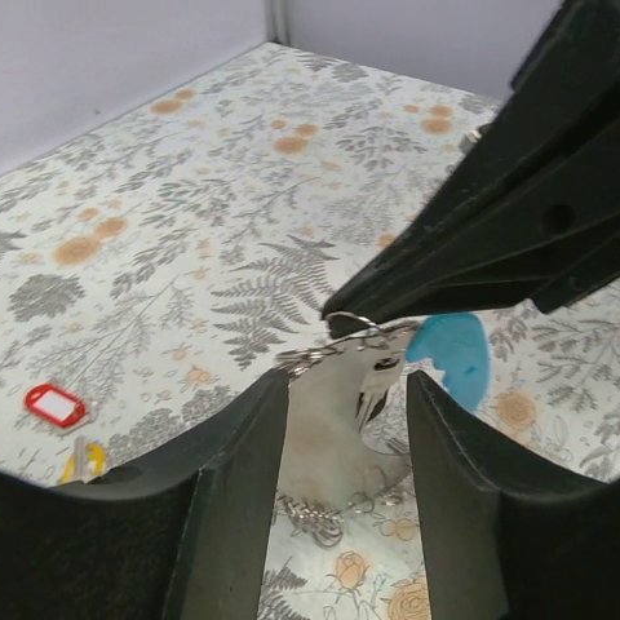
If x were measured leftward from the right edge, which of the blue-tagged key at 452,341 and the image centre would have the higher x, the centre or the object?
the centre
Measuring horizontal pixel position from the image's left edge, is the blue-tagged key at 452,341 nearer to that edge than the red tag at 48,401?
no
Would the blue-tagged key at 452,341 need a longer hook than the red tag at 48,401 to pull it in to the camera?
no
